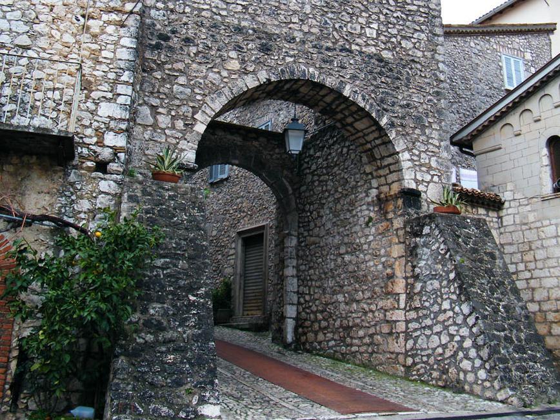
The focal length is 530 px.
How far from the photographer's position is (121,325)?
490 centimetres

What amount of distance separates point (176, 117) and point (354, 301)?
4119 mm

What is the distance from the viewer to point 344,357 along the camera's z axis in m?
8.80

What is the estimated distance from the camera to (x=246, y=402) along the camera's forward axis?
5652 mm

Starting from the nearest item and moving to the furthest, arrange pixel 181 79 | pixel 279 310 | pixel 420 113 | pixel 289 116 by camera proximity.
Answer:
pixel 181 79 → pixel 420 113 → pixel 279 310 → pixel 289 116

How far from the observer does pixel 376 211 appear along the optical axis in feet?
28.8

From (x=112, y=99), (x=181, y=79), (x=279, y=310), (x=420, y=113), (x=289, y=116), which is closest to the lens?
(x=112, y=99)

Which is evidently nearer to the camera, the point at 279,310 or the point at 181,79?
the point at 181,79

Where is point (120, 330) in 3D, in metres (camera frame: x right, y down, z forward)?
(-1.45, 1.09, 4.86)

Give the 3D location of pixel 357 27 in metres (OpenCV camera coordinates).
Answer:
(1.26, -2.99, 8.76)

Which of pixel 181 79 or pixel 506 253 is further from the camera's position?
pixel 506 253

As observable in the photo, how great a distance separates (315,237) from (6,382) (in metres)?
6.19

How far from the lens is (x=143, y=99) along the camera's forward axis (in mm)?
7254

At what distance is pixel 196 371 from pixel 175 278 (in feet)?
3.35

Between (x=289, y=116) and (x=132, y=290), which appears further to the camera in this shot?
(x=289, y=116)

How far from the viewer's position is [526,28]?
51.4 ft

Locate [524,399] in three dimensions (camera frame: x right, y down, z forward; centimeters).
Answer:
(278, 215, 609)

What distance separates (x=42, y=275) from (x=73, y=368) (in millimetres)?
928

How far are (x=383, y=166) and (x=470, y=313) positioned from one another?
2.92m

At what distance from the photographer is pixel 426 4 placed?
30.8ft

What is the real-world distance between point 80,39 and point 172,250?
284 cm

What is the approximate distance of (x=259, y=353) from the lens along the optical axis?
941 cm

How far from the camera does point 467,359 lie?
6680 mm
